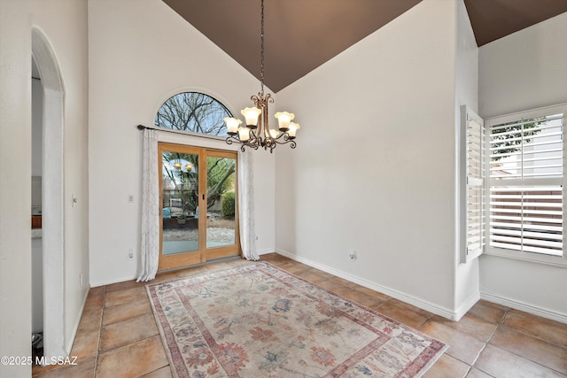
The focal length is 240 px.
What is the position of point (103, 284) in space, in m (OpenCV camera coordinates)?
(-2.55, 1.35, 3.35)

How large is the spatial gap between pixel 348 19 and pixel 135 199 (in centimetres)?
399

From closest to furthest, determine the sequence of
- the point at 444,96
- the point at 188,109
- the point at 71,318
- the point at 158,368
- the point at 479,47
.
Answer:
1. the point at 158,368
2. the point at 71,318
3. the point at 444,96
4. the point at 479,47
5. the point at 188,109

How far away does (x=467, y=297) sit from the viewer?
271 cm

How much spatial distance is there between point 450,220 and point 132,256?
13.9 feet

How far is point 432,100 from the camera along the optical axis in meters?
2.63

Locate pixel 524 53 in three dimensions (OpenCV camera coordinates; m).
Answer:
(2.71, -1.52, 2.65)

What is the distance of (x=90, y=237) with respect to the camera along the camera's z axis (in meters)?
3.27

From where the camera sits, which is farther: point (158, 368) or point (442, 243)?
point (442, 243)

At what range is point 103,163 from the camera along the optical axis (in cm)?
335

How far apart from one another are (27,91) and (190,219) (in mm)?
3142

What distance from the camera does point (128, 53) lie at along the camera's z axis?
3557mm

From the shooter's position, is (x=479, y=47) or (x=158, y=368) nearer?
(x=158, y=368)

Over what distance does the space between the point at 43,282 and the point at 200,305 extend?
1.43m

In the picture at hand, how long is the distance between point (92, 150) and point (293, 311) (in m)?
3.41

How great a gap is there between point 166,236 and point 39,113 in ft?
7.28

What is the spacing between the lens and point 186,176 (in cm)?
411

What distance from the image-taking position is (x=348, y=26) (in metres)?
3.26

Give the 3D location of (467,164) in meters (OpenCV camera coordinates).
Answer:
(1.98, -0.27, 2.55)

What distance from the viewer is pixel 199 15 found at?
12.8 ft

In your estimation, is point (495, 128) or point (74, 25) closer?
point (74, 25)

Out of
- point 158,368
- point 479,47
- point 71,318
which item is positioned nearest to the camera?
point 158,368

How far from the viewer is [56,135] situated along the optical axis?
1864 mm
